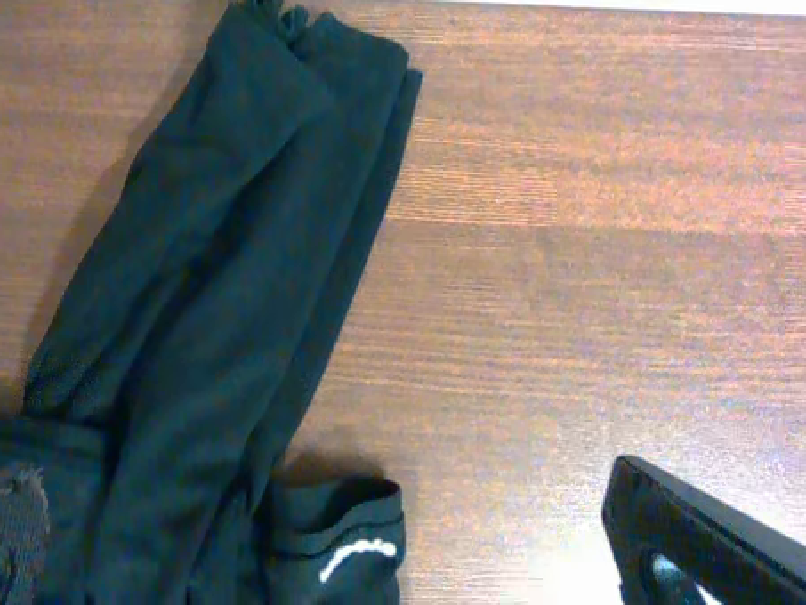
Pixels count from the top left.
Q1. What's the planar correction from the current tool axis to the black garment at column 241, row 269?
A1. 5.1 centimeters left, then 6.6 centimeters down.

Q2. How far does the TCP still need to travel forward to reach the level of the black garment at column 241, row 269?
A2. Approximately 23.2 centimeters.

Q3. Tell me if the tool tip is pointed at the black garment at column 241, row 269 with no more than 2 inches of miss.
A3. No.

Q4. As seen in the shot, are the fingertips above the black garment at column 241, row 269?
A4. No.

